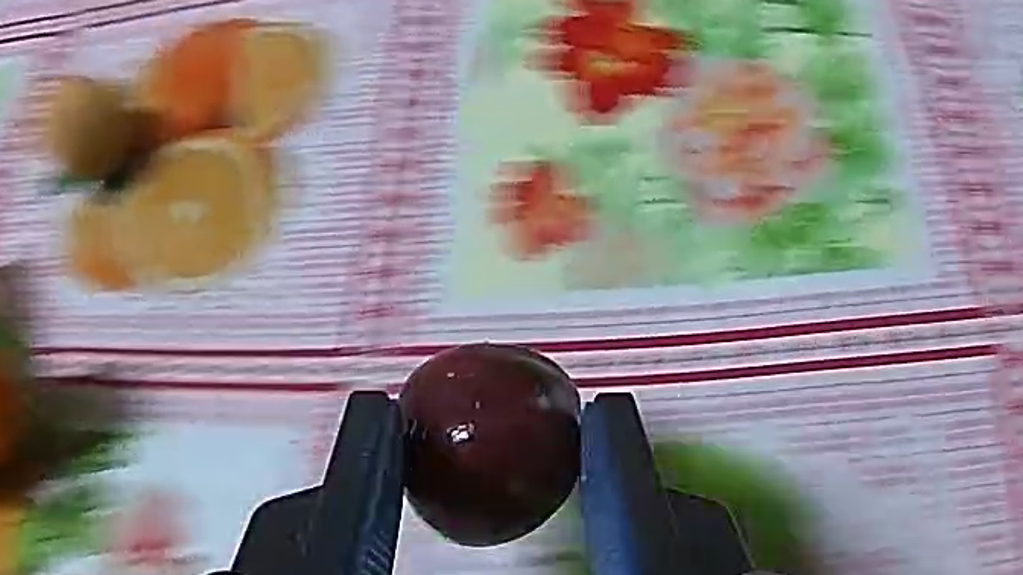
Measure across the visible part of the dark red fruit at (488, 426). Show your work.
Physical size: about 2.7 cm
Endpoints: (488, 346), (488, 543)
Size in the image = 543 - 346 = 197 px
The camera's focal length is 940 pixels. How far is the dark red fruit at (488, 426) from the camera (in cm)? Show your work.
Depth = focal length * physical size / size in the image = 940 * 2.7 / 197 = 12.9 cm
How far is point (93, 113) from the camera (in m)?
0.223
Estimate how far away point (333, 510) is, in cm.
9.0
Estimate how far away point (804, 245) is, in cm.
17.6
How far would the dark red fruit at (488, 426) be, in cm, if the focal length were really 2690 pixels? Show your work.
Depth = focal length * physical size / size in the image = 2690 * 2.7 / 197 = 36.9 cm
